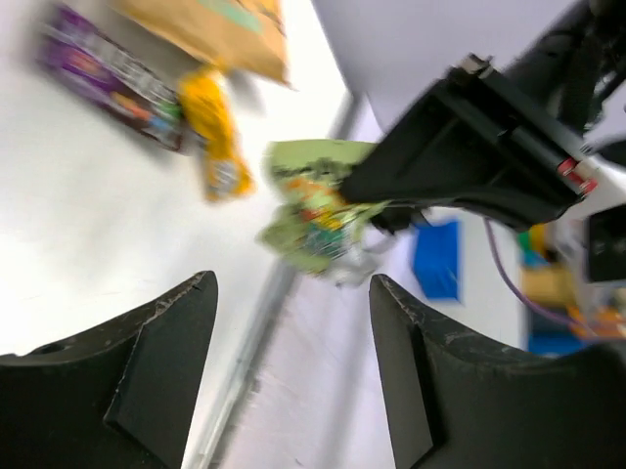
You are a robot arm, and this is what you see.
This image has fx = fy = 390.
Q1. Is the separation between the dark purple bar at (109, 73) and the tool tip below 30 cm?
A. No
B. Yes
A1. B.

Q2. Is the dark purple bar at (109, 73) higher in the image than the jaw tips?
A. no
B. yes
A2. B.

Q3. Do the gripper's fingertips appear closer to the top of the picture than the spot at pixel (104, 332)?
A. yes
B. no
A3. A.

